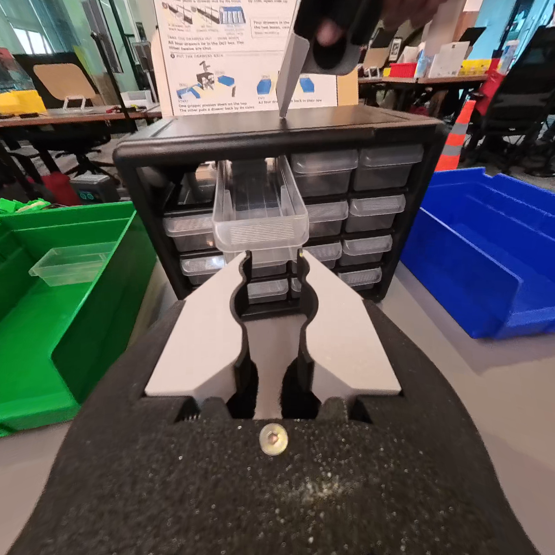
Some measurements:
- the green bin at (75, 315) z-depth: 19.6 cm
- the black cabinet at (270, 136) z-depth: 17.5 cm
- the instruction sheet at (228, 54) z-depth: 38.0 cm
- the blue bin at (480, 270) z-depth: 24.7 cm
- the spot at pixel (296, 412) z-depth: 22.6 cm
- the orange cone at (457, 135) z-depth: 148.5 cm
